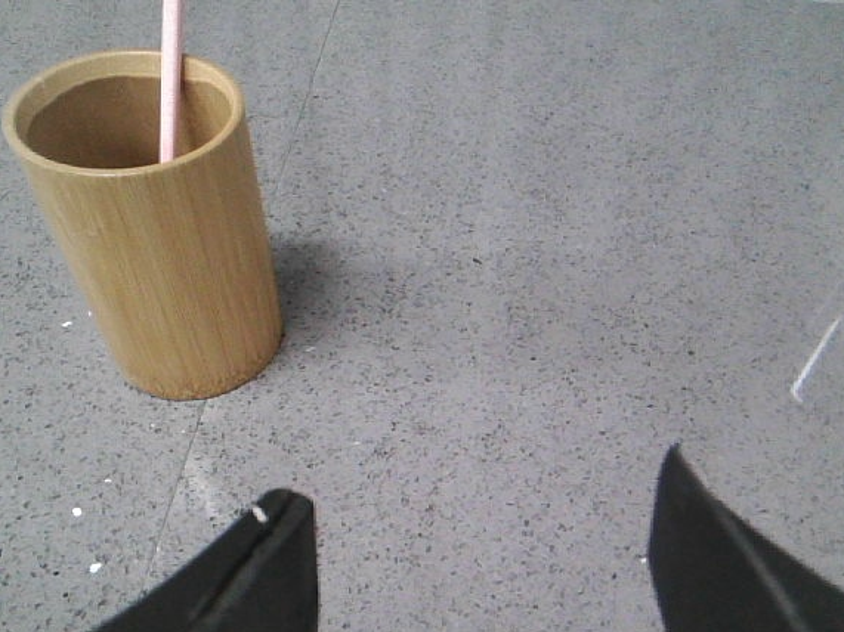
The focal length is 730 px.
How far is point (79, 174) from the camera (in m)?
0.241
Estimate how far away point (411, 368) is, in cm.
36.3
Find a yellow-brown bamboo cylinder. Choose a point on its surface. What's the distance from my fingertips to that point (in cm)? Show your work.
Where the fingertips would meet: at (484, 536), depth: about 11.7 cm
Yellow-brown bamboo cylinder: at (150, 222), depth: about 25.8 cm
Forward = object depth - fingertip depth = 25.8 - 11.7 = 14.1 cm
Right of the fingertips: about -11.4 cm
Down from the fingertips: about -7.3 cm
Straight-line distance = sqrt(forward^2 + right^2 + down^2) = sqrt(14.1^2 + (-11.4)^2 + (-7.3)^2) = 19.5 cm
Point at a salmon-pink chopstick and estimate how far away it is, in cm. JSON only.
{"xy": [172, 77], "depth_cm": 28.6}
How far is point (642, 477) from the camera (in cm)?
33.1
